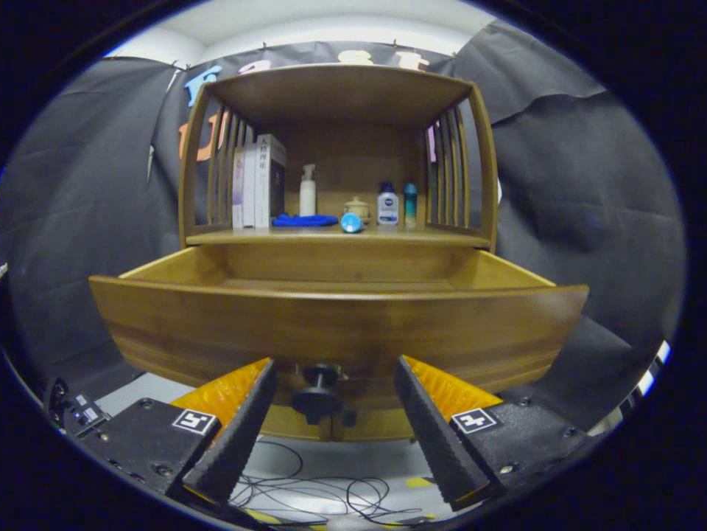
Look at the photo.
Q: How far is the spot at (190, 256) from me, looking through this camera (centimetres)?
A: I'd estimate 32.5 cm.
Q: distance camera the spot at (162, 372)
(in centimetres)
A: Its depth is about 15.0 cm.
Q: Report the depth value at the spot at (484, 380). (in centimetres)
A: Roughly 16.2 cm from the viewpoint.
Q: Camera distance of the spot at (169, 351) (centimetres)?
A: Roughly 14.3 cm from the viewpoint.
